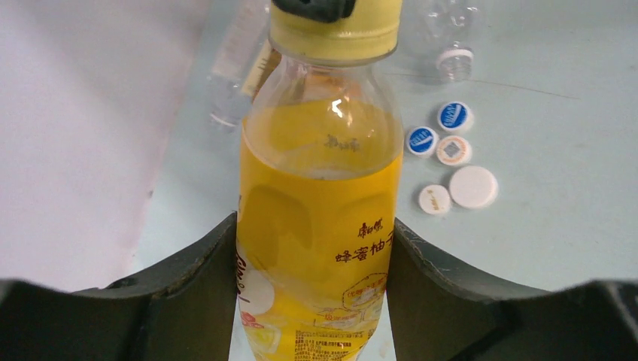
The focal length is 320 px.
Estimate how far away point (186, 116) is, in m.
0.61
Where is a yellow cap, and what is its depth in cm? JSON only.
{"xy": [335, 36], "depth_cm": 7.3}
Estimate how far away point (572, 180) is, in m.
0.26
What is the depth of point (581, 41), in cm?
26.4
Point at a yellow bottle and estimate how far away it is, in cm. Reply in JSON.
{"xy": [320, 188], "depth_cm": 9.1}
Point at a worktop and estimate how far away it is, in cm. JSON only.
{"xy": [542, 256], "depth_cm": 26.1}
